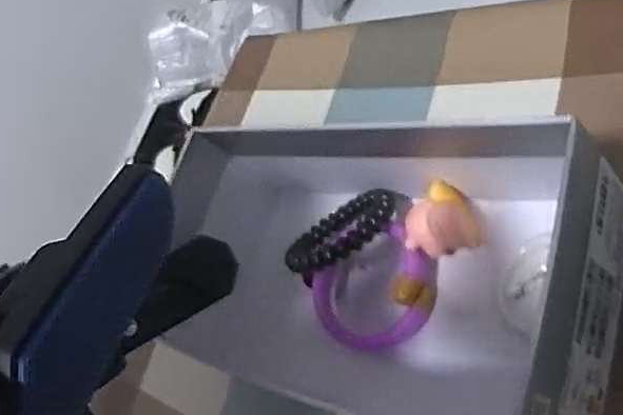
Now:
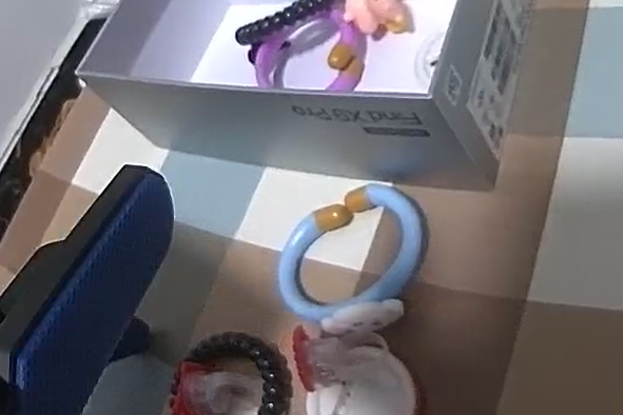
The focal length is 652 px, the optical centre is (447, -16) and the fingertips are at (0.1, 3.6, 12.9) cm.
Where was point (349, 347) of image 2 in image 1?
out of view
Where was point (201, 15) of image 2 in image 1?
[248, 215]
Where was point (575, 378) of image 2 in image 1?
out of view
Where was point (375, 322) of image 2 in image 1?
out of view
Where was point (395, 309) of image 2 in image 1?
out of view
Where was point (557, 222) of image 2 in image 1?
out of view
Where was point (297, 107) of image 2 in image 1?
[368, 383]
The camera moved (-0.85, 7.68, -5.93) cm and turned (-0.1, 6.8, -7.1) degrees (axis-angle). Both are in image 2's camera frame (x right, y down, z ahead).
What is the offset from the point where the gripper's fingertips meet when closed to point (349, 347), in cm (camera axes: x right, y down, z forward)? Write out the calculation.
Match in image 1: out of view, so can't triangulate
Estimated depth ≈ 19.2 cm
Right of the camera ≈ -3.3 cm
Down from the camera ≈ 12.2 cm
Offset = (right, down, depth) − fingertips = (-3.3, 12.2, 19.2) − (0.1, 3.6, 12.9) = (-3.4, 8.6, 6.3) cm
Is that point where the fingertips would close? no
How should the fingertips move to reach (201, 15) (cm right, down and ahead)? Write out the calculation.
Match in image 1: (248, 215)
Lens distortion: too large to triangulate
Estimated depth ≈ 32.9 cm
Right of the camera ≈ -13.0 cm
Down from the camera ≈ 1.7 cm
Offset = (right, down, depth) − fingertips = (-13.0, 1.7, 32.9) − (0.1, 3.6, 12.9) = (-13.1, -1.9, 20.0) cm
Is that point where the fingertips would close? no
